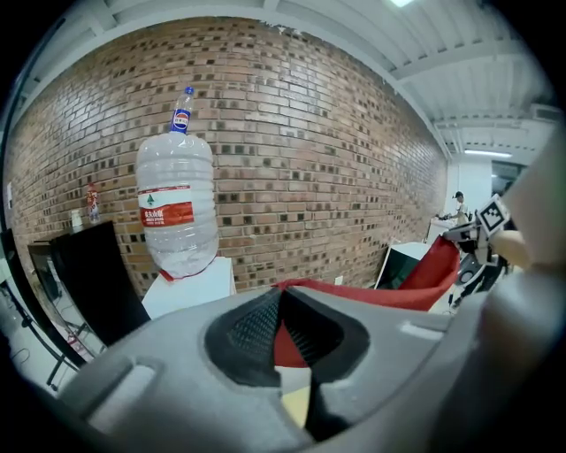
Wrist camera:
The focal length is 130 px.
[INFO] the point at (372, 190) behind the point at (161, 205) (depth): 72.2 cm
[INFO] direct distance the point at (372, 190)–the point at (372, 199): 7.7 cm
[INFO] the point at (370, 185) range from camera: 97.3 cm
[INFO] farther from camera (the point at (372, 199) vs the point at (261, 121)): the point at (372, 199)
